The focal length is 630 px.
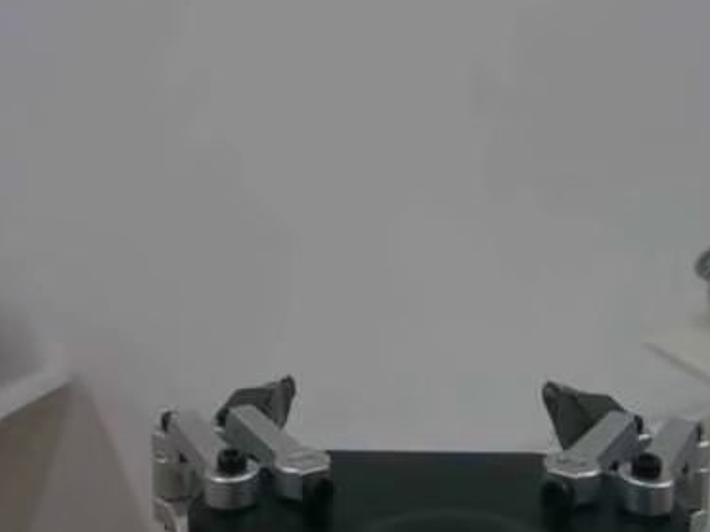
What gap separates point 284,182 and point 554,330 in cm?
32.8

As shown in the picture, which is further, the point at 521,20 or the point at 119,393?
the point at 119,393

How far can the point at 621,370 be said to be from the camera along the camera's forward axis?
2.188 ft

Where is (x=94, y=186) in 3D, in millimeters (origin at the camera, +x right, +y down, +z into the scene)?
(-279, -86, 696)

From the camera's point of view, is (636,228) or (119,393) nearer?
(636,228)

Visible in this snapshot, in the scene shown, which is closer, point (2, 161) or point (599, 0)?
point (599, 0)

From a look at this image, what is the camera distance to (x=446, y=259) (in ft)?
2.19

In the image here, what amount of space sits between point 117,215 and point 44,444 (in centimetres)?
28.0

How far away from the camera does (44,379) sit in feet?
2.32

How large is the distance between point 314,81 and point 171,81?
0.500 feet

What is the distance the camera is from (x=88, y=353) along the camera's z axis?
0.72m

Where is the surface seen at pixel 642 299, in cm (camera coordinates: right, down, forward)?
(30.5, 3.5, 65.2)

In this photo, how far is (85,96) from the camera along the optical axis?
68.3 centimetres

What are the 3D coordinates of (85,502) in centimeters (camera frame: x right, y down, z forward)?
(-30.9, 27.1, 75.3)

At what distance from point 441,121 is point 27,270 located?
1.575ft

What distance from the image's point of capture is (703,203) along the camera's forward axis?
2.067 ft

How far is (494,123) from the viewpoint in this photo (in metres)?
0.64

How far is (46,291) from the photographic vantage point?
71.8cm

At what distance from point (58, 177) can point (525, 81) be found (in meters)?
0.51

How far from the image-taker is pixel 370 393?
70.0 cm

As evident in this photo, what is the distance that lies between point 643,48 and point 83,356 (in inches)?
27.01
